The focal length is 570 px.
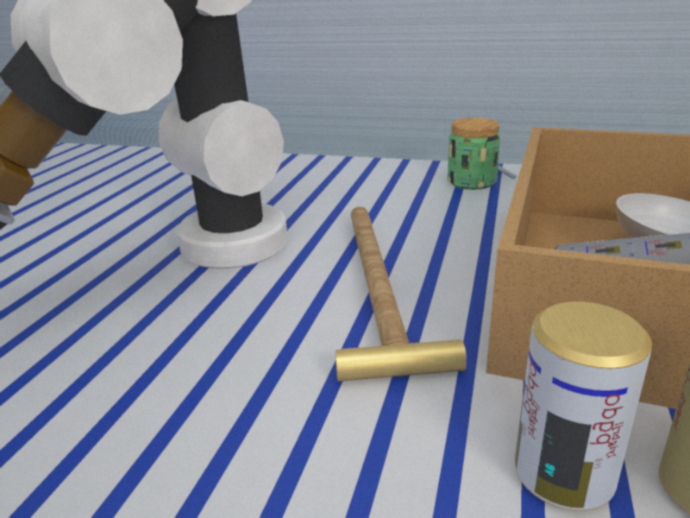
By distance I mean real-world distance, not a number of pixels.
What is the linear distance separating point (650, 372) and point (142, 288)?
0.517 meters

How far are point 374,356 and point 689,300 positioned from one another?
0.239m

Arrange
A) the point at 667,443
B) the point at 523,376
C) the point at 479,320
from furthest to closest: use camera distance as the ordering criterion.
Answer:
the point at 479,320
the point at 523,376
the point at 667,443

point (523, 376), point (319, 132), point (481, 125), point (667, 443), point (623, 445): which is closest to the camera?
point (623, 445)

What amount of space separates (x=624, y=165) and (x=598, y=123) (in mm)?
399

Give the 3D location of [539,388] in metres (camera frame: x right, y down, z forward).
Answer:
(0.117, 0.078, 0.342)

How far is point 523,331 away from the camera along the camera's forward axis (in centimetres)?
46.1

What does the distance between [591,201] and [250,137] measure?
45.5cm

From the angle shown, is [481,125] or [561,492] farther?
[481,125]

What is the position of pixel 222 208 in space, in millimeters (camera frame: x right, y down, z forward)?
(-147, -60, 677)

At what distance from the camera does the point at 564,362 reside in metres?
0.319

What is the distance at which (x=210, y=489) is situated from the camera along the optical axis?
392mm

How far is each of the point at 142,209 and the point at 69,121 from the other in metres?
0.406

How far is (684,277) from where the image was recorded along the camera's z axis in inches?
15.65

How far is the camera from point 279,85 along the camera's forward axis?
121.8cm

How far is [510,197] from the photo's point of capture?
33.65 inches

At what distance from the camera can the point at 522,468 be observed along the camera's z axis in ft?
1.244

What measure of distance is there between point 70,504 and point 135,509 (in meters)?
0.047

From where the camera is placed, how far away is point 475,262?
2.208ft

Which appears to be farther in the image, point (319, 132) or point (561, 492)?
point (319, 132)

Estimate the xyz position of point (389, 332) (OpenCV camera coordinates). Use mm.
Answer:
(40, 66, 509)

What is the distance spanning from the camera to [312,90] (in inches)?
47.34

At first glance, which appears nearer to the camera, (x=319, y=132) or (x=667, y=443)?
(x=667, y=443)
